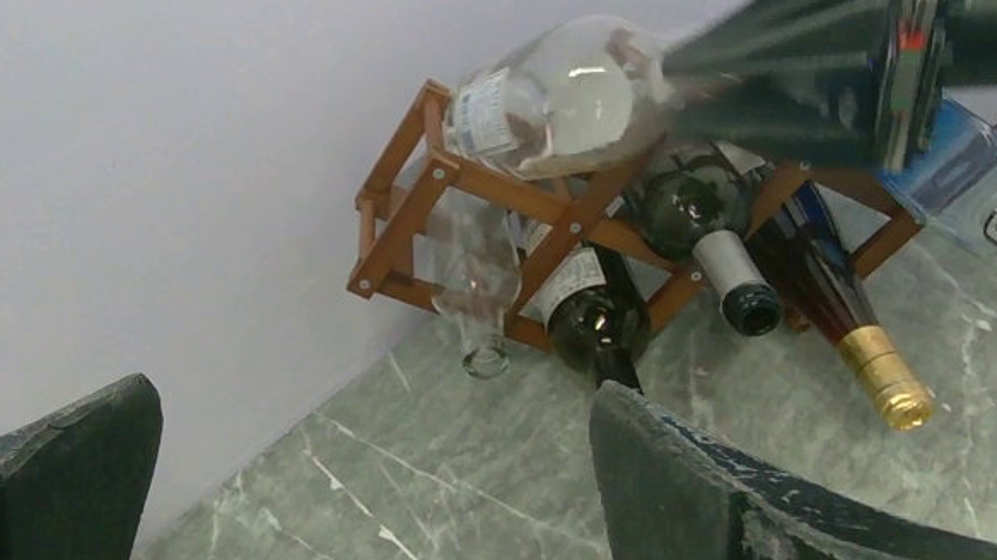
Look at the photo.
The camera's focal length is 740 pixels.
- Horizontally in the frame, is the dark green wine bottle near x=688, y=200 to the right or left of the hand?
- right
- Horizontally in the photo, is the path from the rack near x=402, y=214 to the dark green wine bottle to the right or to the left?
- right
